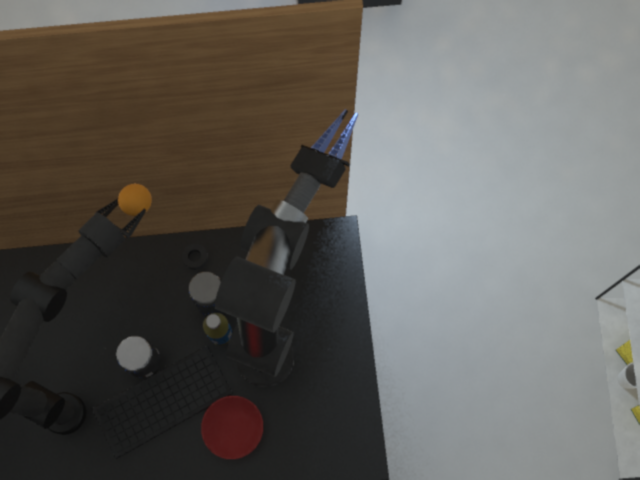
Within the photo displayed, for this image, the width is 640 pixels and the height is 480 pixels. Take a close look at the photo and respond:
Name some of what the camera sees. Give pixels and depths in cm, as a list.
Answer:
- bottle (217, 329): 180.0 cm
- jar (205, 292): 180.2 cm

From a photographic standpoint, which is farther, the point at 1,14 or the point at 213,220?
the point at 1,14

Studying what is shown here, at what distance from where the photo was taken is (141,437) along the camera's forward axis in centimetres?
182.9

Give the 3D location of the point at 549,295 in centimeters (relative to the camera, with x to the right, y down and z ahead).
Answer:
(76.2, 18.4, 265.7)

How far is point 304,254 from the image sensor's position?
198.2 cm

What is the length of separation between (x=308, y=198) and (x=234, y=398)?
508 mm

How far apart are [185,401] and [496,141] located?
1.534 m

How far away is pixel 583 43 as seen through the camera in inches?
116.34

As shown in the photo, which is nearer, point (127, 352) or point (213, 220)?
point (127, 352)

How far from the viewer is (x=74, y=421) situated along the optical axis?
5.980ft

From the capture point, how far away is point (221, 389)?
1.862 m

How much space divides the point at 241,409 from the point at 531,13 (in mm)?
1946

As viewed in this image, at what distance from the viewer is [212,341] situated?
188.3 cm

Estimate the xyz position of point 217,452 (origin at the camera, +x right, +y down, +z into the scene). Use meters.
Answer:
(-0.232, 0.480, 1.808)

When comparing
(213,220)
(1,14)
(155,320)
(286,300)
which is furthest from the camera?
(1,14)

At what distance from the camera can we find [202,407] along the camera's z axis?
1.852m

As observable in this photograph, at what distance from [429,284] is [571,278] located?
476 mm

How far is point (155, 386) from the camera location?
186.8cm
